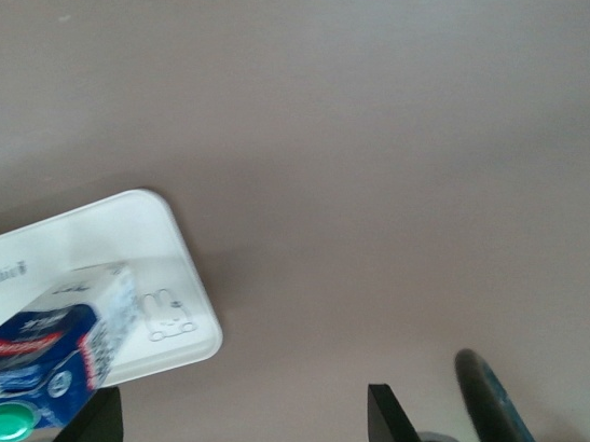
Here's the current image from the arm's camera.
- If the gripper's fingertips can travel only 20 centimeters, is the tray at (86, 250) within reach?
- no
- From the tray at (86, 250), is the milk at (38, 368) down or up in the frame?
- down
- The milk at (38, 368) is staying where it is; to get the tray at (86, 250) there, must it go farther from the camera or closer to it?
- closer
